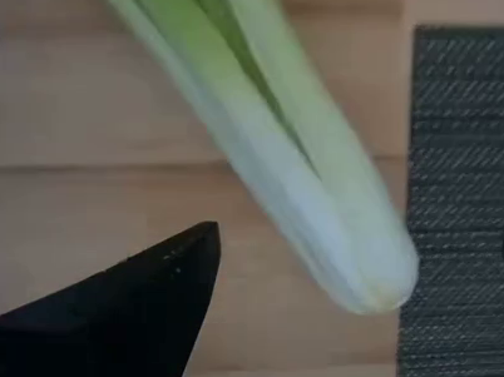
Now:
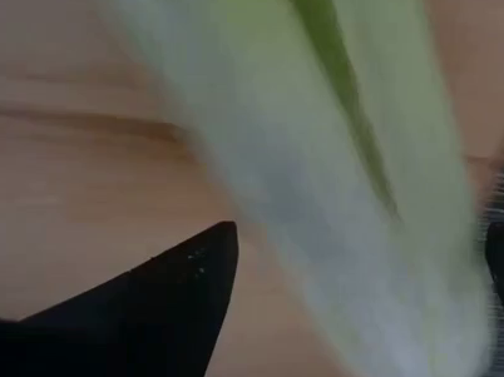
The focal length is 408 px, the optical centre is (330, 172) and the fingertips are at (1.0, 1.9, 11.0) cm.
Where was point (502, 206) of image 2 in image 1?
[419, 185]
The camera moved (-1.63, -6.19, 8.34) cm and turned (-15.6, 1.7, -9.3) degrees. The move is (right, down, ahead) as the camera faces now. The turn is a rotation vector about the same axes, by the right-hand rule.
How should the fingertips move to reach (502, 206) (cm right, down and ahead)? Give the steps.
Match in image 1: (419, 185)
Lens distortion: small
Without the rotation = (419, 185) rotated by (15.6, -1.7, 9.3) degrees = (414, 87)
Shift in y = 87 − 206 = -119 px
Pixels from centre = 87 − 172 = -85 px
Depth = (focal length × move down − pixels from centre × move ahead) ÷ shift = (408 × (-6.19) − (-85) × 8.34) ÷ (-119) = (-2525.52 − (-708.9)) ÷ (-119) = -1816.62 ÷ (-119) = 15.3 cm
Right of the camera = (x − centre x) × depth ÷ focal length = (502 − 330) × 15.3 ÷ 408 = 6.5 cm
Down from the camera = (y − centre y) × depth ÷ focal length = (206 − 172) × 15.3 ÷ 408 = 1.3 cm
From the fingertips = (right, down, depth) − fingertips = (6.5, 1.3, 15.3) − (1.0, 1.9, 11.0) = (5.5, -0.6, 4.3) cm
If I closed now, would that point be between the fingertips? no
